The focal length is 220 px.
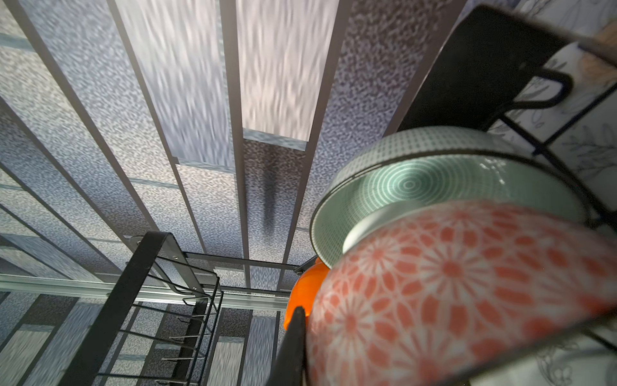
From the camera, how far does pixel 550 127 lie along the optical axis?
11.0 cm

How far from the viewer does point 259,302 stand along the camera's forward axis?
74.2 centimetres

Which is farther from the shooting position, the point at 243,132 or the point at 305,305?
the point at 243,132

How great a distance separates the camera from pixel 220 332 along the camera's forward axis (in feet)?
2.246

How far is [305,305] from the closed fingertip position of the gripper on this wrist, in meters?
0.086

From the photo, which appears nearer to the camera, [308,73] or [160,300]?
[308,73]

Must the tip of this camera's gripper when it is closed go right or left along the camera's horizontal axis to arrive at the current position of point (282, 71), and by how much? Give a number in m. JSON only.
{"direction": "left", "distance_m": 0.029}

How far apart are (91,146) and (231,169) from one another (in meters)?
0.185

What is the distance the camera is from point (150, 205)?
0.384 metres

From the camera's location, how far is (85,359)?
0.455 ft

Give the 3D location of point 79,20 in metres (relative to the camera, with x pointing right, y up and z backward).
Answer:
(-0.204, 0.143, -0.190)

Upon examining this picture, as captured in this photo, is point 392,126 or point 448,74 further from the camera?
point 392,126

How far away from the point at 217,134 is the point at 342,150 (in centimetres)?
15.8

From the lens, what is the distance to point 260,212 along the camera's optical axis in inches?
15.35

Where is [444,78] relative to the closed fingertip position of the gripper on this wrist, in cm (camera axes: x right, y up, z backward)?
(6.6, 10.5, -1.3)

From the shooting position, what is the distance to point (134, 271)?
0.578 ft

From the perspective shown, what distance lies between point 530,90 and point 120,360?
3.120ft

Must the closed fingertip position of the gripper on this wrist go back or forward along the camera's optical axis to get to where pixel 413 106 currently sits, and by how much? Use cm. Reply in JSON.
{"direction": "forward", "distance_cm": 2.7}

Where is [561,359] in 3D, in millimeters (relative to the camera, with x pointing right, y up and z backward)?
(108, -66, -93)

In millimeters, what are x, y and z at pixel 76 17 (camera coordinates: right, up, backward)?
(-205, 144, -188)

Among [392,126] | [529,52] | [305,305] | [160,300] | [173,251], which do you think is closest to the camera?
[529,52]

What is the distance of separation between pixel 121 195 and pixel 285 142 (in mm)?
310

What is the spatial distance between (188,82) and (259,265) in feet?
0.662

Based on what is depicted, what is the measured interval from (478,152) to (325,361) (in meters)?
0.076

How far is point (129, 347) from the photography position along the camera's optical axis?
24.56 inches

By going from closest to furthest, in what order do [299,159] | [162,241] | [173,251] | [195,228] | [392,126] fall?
[162,241]
[173,251]
[392,126]
[299,159]
[195,228]

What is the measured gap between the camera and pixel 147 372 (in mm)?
599
